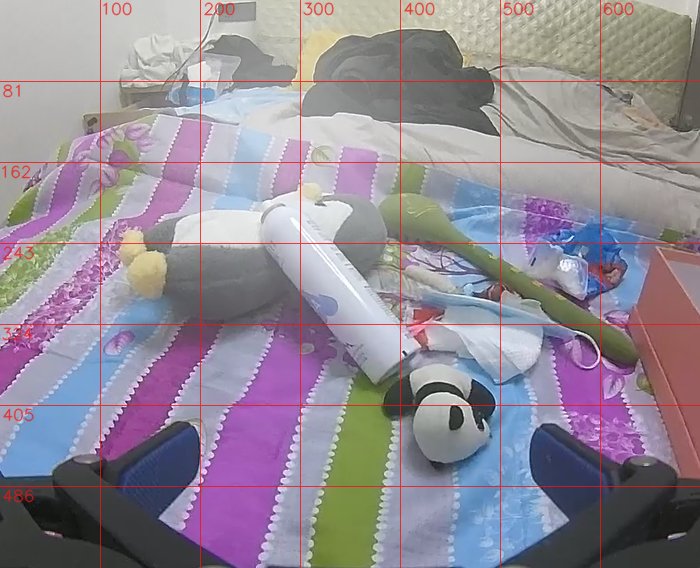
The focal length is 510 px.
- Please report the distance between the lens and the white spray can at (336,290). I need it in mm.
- about 535 millimeters
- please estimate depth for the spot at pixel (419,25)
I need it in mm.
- about 1957 millimeters
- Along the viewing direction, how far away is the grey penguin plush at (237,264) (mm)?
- about 556 millimeters
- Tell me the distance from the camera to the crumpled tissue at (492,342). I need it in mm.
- about 545 millimeters
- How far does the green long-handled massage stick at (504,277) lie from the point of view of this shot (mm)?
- about 682 millimeters
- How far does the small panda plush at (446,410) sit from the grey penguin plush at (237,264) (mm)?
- about 280 millimeters
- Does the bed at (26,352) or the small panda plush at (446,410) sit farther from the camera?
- the bed
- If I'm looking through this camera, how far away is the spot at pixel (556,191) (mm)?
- about 840 millimeters
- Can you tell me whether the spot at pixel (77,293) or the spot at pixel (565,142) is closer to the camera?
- the spot at pixel (77,293)
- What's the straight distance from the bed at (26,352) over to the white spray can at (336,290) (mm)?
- about 386 millimeters
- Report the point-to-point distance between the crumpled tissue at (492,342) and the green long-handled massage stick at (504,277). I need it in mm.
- about 165 millimeters
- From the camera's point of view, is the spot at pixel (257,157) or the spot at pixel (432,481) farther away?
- the spot at pixel (257,157)
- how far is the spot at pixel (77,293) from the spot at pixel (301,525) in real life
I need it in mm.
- about 483 millimeters
